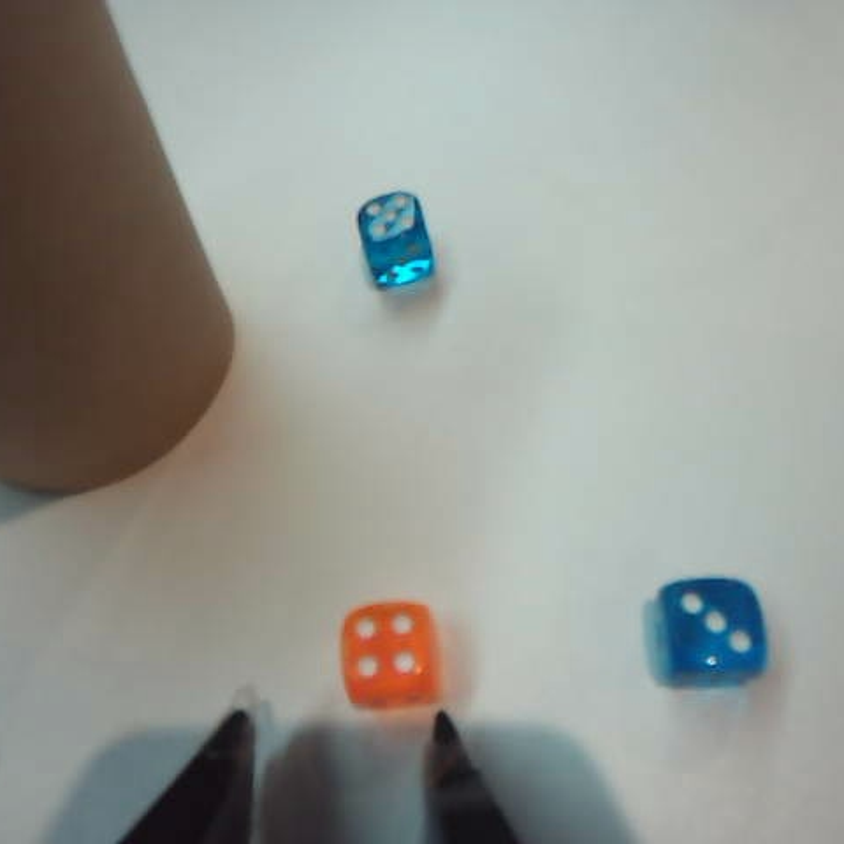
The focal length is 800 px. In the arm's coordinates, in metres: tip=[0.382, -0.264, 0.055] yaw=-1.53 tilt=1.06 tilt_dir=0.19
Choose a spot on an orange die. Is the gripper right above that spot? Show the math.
Orange die: at (392, 656)
Going straight down, the gripper lands at: (374, 763)
Error right in the picture ~ 0.005 m
Error up in the picture ~ 0.011 m
Picture right, in the arm's axes = (cos(yaw), sin(yaw)) = (cos(-1.53), sin(-1.53)) = (0.041, -0.999)
Picture up, in the arm's axes = (-sin(yaw), cos(yaw)) = (0.999, 0.041)
Move = error right * picture right + error up * picture up = 0.005 * (0.041, -0.999) + 0.011 * (0.999, 0.041) = (0.011, -0.005) m
Goal = tip + move = (0.382, -0.264) + (0.011, -0.005) = (0.393, -0.269) m
Length of the move = sqrt(0.011**2 + (-0.005)**2) = 0.012 m
Lined up (within 0.02 m)? 0.012 < 0.02, so yes
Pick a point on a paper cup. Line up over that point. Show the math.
Paper cup: at (6, 247)
Going straight down, the gripper lands at: (374, 763)
Error right in the picture ~ -0.027 m
Error up in the picture ~ 0.045 m
Picture right, in the arm's axes = (cos(yaw), sin(yaw)) = (cos(-1.53), sin(-1.53)) = (0.041, -0.999)
Picture up, in the arm's axes = (-sin(yaw), cos(yaw)) = (0.999, 0.041)
Move = error right * picture right + error up * picture up = -0.027 * (0.041, -0.999) + 0.045 * (0.999, 0.041) = (0.044, 0.029) m
Goal = tip + move = (0.382, -0.264) + (0.044, 0.029) = (0.426, -0.235) m
Length of the move = sqrt(0.044**2 + 0.029**2) = 0.053 m
Already lined up (within 0.02 m)? 0.053 >= 0.02, so no
